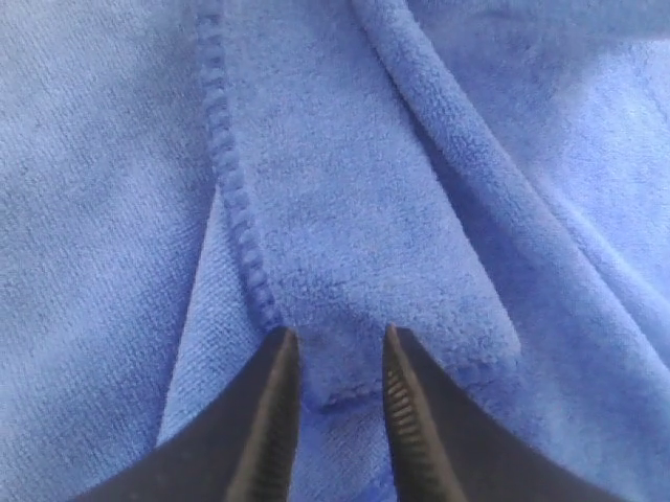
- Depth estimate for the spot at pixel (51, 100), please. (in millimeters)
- Roughly 122 mm from the viewpoint.
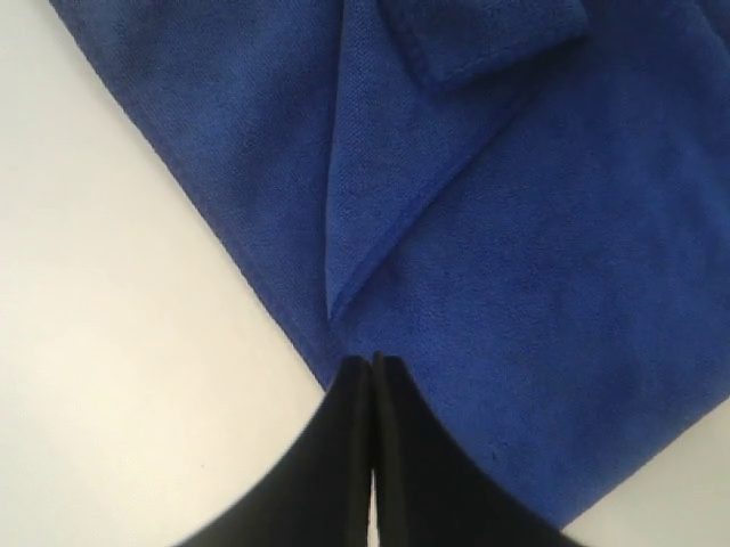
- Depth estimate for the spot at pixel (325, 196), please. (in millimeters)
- Roughly 204 mm from the viewpoint.
